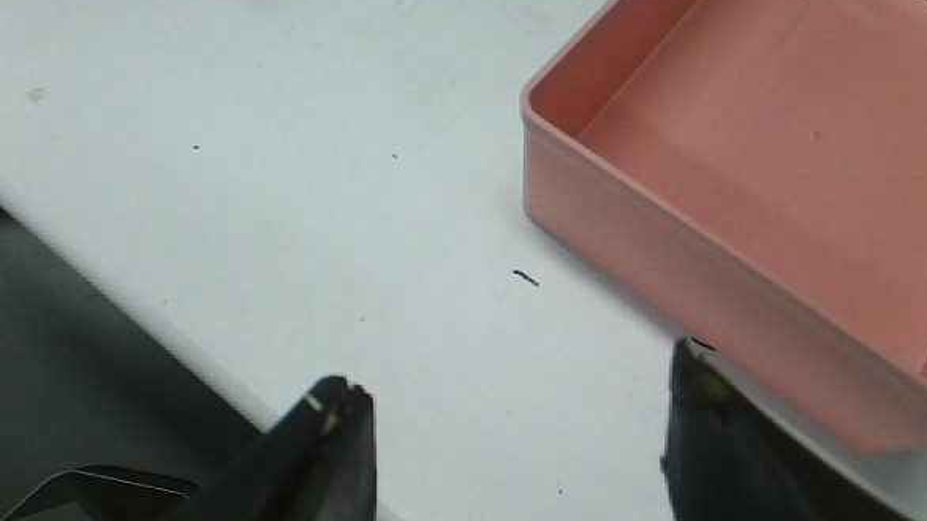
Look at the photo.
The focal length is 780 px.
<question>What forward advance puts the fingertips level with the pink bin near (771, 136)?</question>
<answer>Estimated 34.7 cm.</answer>
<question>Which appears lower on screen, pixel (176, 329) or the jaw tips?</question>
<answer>In the camera image, the jaw tips appear lower than pixel (176, 329).</answer>
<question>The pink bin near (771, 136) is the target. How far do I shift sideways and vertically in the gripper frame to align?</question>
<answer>Shift 15.2 cm to the right and 4.7 cm down.</answer>
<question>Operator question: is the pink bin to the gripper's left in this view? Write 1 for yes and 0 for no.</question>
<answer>0</answer>
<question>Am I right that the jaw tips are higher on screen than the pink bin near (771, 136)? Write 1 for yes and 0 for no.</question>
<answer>0.</answer>
